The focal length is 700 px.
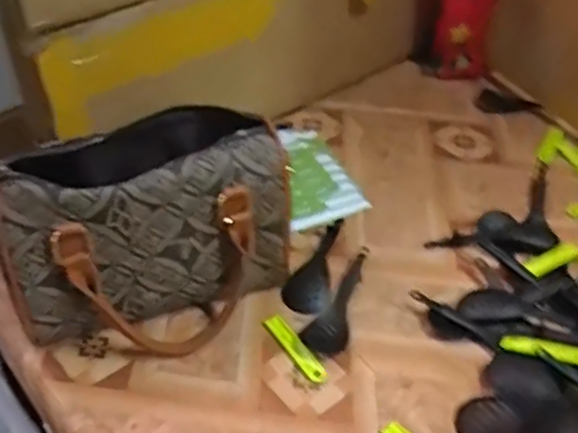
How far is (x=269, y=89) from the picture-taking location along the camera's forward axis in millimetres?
820

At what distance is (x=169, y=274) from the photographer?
562 millimetres

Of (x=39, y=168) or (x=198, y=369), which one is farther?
(x=198, y=369)

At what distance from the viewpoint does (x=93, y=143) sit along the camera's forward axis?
1.725 ft

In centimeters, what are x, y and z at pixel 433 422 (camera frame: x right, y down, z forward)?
(11.1, 15.8, 53.5)

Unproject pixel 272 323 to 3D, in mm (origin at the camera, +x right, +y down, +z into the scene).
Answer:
(-14, 92, 602)

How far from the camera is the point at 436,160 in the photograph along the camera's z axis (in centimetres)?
78.9

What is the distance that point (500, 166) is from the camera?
2.574ft

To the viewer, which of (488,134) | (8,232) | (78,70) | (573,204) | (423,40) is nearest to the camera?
(8,232)

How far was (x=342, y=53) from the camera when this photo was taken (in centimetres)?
85.9

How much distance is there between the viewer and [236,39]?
758mm

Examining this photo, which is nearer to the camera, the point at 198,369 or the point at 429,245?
the point at 198,369

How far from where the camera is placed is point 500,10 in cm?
88.5

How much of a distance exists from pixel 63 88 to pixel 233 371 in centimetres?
30.6

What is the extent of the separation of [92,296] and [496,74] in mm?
632

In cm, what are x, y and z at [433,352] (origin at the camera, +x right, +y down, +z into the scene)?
(12.1, 11.4, 58.5)

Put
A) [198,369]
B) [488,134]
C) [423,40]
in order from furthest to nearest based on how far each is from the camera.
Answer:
[423,40] → [488,134] → [198,369]

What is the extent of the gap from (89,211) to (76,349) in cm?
14.3

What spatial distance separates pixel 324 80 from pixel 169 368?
1.449ft

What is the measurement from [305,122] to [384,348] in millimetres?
344

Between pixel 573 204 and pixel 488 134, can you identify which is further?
pixel 488 134

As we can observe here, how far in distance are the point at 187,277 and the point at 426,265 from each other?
9.04 inches

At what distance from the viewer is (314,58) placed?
836mm
